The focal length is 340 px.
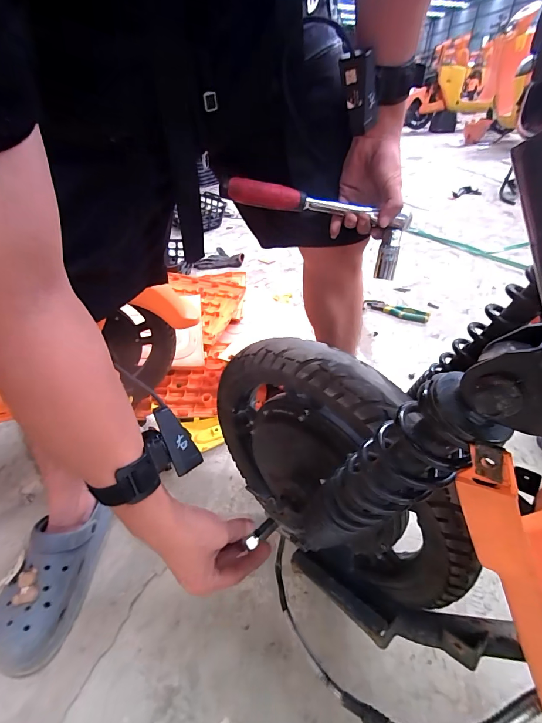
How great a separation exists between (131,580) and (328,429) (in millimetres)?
426

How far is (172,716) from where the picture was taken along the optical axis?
16.79 inches

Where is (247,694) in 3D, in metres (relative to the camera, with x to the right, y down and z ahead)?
(-0.030, 0.428, 0.440)

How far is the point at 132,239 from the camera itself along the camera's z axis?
0.411 m

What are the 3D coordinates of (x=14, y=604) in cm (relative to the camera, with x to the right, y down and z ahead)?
(-35.4, 33.5, 47.2)

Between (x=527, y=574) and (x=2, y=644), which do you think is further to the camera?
(x=2, y=644)

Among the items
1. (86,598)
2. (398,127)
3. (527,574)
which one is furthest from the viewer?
(86,598)

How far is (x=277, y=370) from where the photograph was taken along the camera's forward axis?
37.1 centimetres

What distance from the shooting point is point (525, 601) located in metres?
0.163

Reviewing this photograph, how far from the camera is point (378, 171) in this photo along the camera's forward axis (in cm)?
41.8

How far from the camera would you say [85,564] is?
21.15 inches

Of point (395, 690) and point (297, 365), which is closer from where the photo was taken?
point (297, 365)

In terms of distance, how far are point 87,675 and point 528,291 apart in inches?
26.91

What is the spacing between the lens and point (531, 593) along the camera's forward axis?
158 mm

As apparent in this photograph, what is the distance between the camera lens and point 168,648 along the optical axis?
0.479 m

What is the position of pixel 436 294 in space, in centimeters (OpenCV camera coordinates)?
(57.0, -23.0, 118.1)

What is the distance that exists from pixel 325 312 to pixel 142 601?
1.779ft

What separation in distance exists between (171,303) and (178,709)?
0.616 metres

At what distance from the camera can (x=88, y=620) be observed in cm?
50.5

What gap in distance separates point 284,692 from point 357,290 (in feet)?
1.895

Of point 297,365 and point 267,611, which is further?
point 267,611

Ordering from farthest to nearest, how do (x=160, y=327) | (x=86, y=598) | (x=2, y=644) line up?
1. (x=160, y=327)
2. (x=86, y=598)
3. (x=2, y=644)

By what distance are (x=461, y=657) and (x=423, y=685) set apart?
0.267 meters
